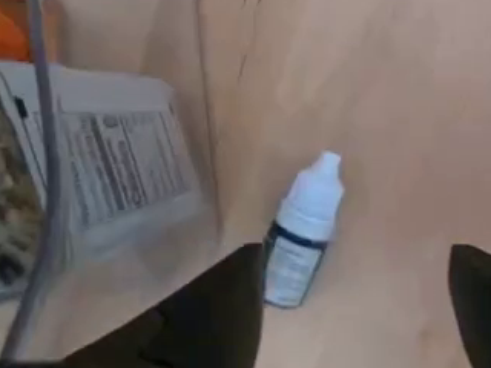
the small dropper bottle located at [301, 230] left-right relation to gripper: left
axial distance tip to the small dropper bottle located at [301, 230]: 1.6in
